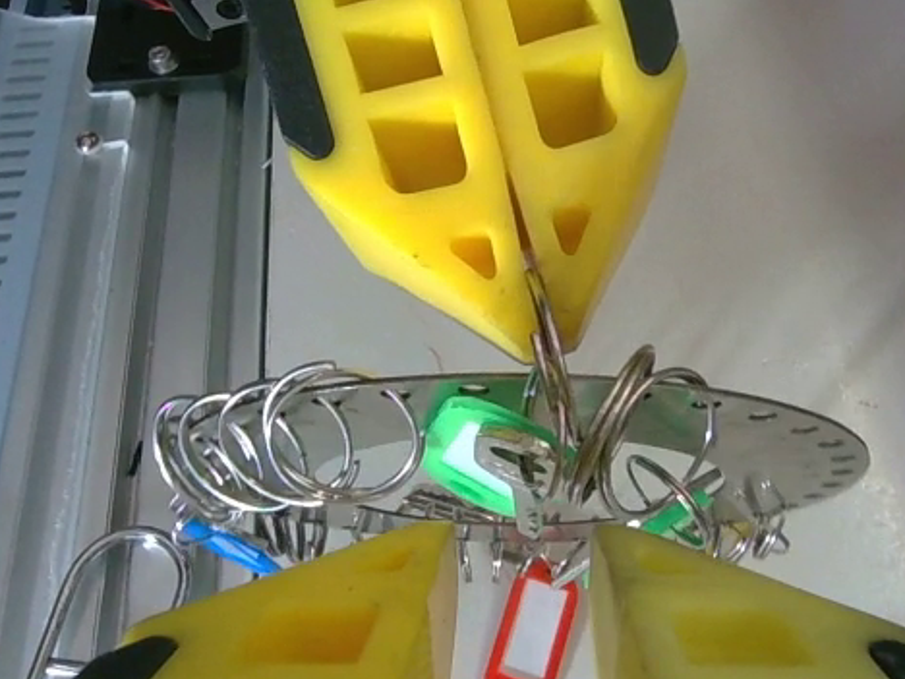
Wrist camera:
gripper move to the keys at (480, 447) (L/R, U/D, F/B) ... Left by 0.7 cm, up by 0.2 cm and forward by 1.8 cm
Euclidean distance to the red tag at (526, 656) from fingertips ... 17.3 cm
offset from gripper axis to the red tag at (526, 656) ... Right by 0.1 cm and down by 14.5 cm
